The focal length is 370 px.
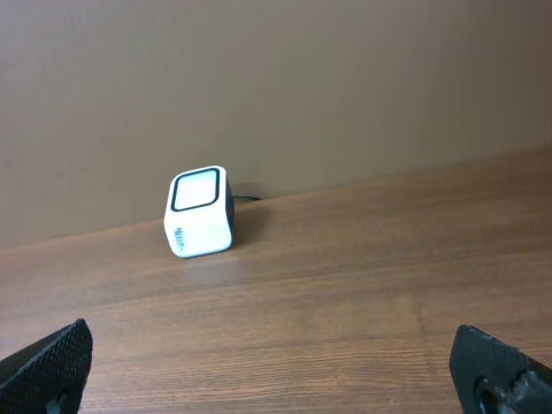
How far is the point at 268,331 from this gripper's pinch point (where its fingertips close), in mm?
280

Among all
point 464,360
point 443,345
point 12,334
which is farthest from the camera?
point 12,334

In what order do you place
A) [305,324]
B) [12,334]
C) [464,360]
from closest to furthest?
[464,360]
[305,324]
[12,334]

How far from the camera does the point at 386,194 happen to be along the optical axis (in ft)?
1.816

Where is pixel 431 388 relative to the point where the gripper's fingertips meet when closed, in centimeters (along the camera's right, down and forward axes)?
(11.5, 9.7, 17.6)

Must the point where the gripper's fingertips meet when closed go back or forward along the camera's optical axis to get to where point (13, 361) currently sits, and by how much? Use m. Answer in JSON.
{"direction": "back", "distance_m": 0.025}

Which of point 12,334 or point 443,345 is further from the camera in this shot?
point 12,334

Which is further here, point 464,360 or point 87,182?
point 87,182

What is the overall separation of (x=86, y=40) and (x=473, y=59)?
1.806 ft

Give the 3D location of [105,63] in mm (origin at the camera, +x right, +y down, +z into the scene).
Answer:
(-255, -213, 549)

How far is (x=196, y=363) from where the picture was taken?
346 millimetres

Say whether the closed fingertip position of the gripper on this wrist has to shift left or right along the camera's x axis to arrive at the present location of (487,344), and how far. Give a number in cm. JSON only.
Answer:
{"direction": "right", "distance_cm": 4.7}

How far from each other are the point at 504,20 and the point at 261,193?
42.4 cm

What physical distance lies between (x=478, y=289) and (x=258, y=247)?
26.6 centimetres

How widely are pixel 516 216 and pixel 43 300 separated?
62.1cm

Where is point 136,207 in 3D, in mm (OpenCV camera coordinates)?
(-251, 1, 667)

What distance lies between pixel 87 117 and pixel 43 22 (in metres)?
0.142

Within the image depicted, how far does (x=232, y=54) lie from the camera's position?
0.533 meters

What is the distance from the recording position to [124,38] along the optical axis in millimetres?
529

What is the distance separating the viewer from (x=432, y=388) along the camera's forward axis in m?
0.271

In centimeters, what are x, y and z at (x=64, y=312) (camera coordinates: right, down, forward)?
(-27.2, 13.6, 47.5)

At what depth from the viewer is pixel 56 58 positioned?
54.7 cm

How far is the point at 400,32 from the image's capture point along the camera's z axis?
1.664 feet

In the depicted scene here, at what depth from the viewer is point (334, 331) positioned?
1.119 feet

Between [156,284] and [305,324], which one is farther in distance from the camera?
[156,284]

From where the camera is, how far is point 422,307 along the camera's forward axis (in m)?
0.342

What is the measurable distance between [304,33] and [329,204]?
9.67 inches
